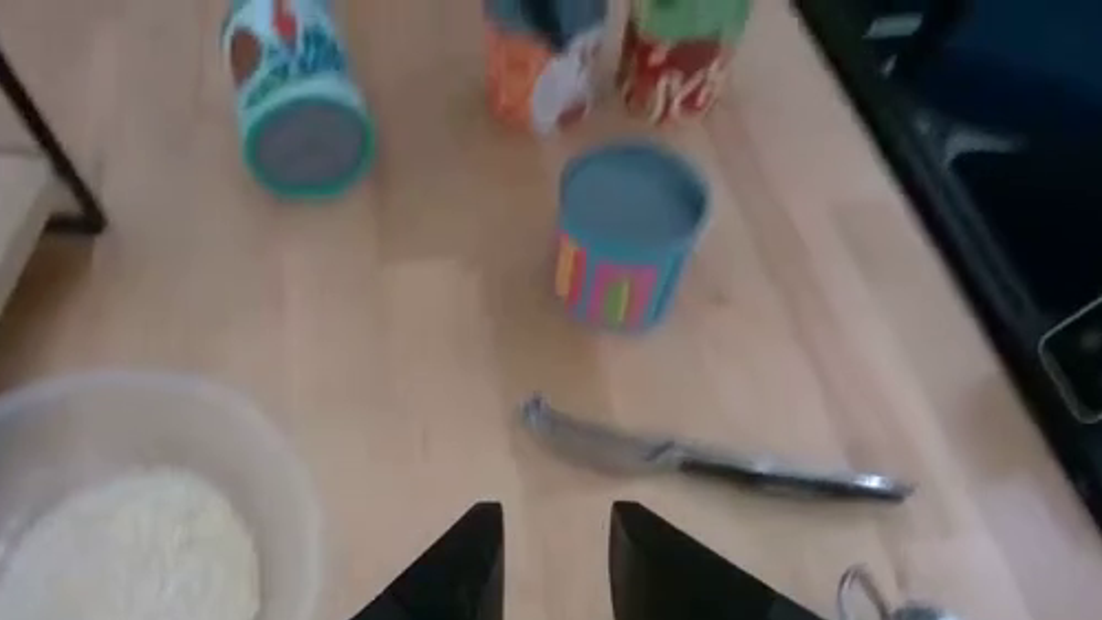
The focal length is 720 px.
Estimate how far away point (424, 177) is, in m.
0.376
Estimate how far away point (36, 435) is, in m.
0.263
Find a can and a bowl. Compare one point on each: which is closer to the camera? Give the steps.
Can: pixel (300, 111), depth ~ 32.2 cm
Bowl: pixel (80, 429), depth ~ 26.8 cm
Depths: 26.8 < 32.2
Closer to the camera: bowl
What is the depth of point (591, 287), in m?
0.311
